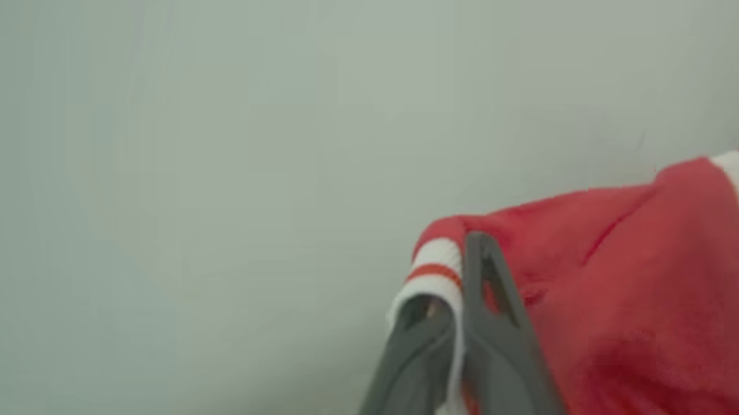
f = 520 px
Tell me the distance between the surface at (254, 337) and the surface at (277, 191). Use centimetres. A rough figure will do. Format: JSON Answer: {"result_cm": 13}
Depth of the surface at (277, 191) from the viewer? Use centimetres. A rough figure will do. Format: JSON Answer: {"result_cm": 41}
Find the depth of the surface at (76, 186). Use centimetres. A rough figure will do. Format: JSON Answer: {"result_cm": 39}
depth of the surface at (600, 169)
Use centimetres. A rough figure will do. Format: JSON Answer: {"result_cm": 45}
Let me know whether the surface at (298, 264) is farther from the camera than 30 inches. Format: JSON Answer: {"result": false}
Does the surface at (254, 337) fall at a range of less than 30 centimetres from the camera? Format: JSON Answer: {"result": false}
